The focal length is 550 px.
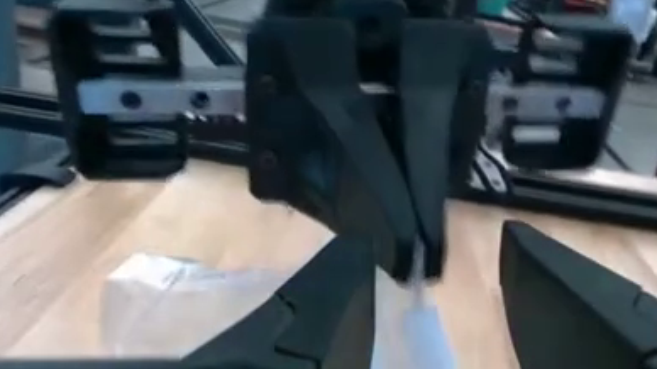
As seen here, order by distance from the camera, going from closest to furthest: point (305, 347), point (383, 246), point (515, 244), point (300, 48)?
point (305, 347), point (515, 244), point (383, 246), point (300, 48)

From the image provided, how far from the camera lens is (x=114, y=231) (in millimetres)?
473

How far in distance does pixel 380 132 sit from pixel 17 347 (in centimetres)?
30.8

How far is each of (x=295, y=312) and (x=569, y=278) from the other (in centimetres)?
3.9

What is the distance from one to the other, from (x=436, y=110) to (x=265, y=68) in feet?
0.163

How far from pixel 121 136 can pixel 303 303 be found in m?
0.136

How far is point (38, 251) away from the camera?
0.435 metres

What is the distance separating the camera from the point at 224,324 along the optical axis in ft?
1.243

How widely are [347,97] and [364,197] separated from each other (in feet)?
0.102

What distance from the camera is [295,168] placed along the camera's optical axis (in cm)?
17.0

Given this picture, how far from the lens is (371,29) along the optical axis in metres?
0.174

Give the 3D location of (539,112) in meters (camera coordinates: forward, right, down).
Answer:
(0.184, 0.073, -0.025)

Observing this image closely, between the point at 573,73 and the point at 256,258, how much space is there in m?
0.324

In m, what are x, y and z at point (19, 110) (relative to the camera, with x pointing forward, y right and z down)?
(0.636, -0.338, -0.082)

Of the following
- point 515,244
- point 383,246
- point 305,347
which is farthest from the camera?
point 383,246

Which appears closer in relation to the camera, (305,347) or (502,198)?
(305,347)

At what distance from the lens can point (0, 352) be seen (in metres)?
0.341

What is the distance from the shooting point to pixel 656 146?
10.330ft

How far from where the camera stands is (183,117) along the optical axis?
18.6 centimetres

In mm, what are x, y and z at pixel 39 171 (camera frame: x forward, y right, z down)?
(534, -264, -13)

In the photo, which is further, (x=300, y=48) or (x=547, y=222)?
(x=547, y=222)

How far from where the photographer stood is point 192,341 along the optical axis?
0.362 metres

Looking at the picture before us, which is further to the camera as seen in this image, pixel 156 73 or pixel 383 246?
pixel 156 73
